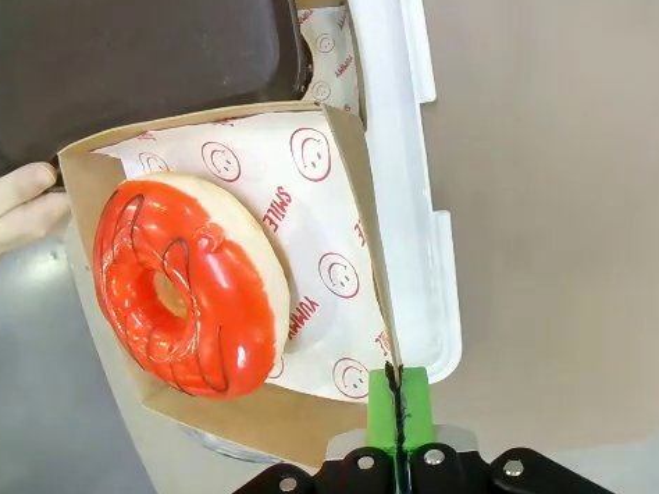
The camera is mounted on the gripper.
### What is the direct line distance between the point at (85, 368) and the brown cardboard tray @ (330, 169)? Measure in cm. No need to be exact. Just the number.
212

### Camera-wise, the red-glazed donut or the point at (70, 395), which is closer?
red-glazed donut

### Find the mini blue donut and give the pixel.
No mini blue donut in view

